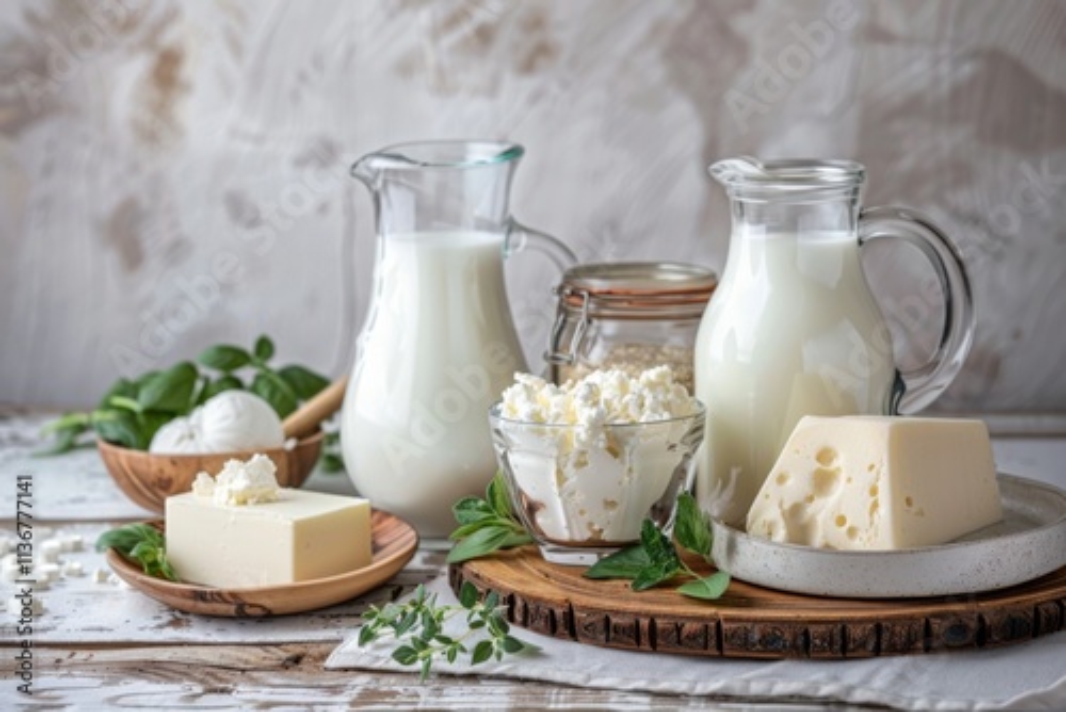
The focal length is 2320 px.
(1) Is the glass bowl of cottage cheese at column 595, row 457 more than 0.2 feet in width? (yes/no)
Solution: yes
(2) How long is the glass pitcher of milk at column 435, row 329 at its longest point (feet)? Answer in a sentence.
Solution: The maximum extent of the glass pitcher of milk at column 435, row 329 is roughly 0.8 feet.
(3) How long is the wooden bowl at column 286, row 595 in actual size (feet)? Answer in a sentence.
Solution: The overall length of the wooden bowl at column 286, row 595 works out to 0.5 feet.
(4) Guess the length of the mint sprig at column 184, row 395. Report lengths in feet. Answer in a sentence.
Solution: In real life, the mint sprig at column 184, row 395 is about 0.6 feet long.
